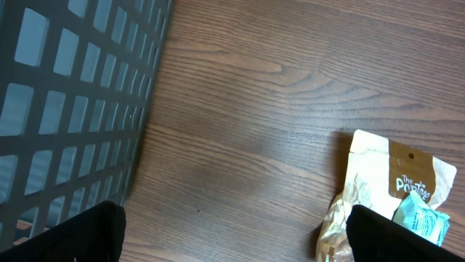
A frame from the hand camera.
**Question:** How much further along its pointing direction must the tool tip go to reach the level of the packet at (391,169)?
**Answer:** around 14.4 centimetres

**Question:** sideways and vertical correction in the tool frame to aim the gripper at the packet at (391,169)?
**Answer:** 17.6 centimetres right, 8.0 centimetres down

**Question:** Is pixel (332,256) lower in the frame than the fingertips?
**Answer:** yes

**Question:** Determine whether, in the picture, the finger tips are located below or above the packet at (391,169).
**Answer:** below

